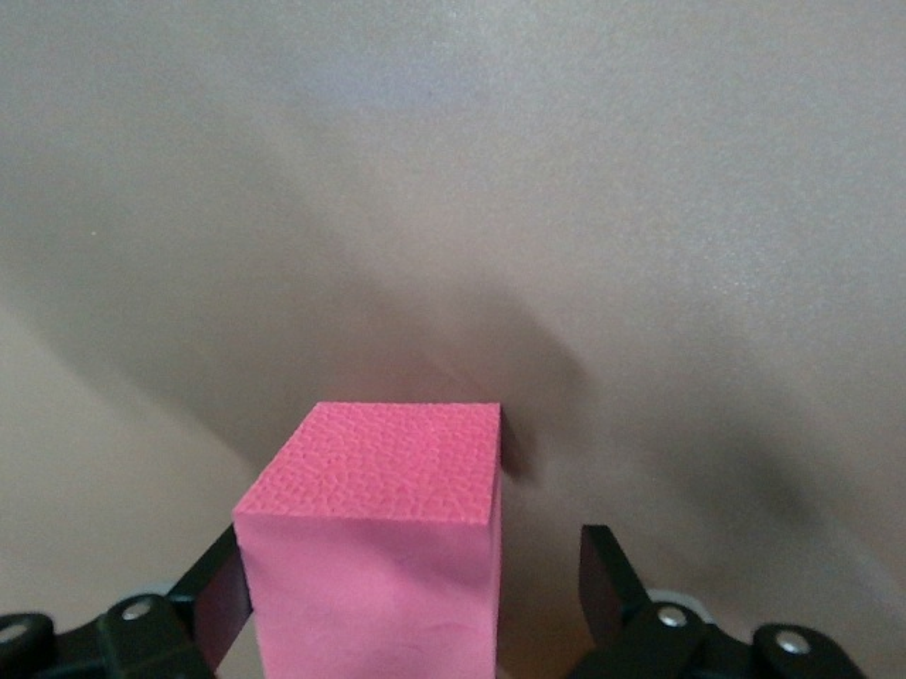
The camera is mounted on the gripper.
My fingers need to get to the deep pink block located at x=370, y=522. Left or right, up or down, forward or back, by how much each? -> Left: 0.9cm, up: 2.7cm and back: 4.1cm
